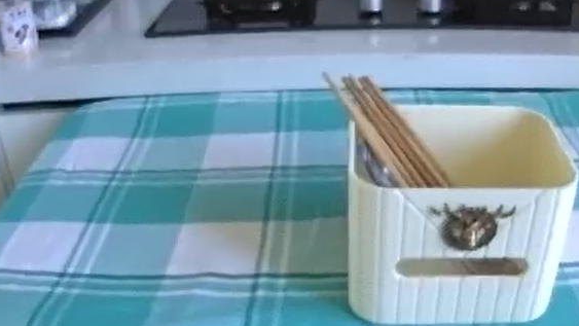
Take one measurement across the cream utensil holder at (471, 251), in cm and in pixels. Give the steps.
True span ~ 15.2 cm
Edge pixels: (349, 215), (570, 215)
Apparent span = 570 - 349 = 221 px
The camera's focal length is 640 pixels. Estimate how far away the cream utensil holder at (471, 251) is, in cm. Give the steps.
Depth = focal length * true span / apparent span = 640 * 15.2 / 221 = 44.0 cm
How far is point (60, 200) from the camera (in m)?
0.63
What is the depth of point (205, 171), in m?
0.67
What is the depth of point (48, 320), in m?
0.48
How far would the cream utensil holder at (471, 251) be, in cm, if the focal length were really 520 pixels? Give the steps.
Depth = focal length * true span / apparent span = 520 * 15.2 / 221 = 35.8 cm
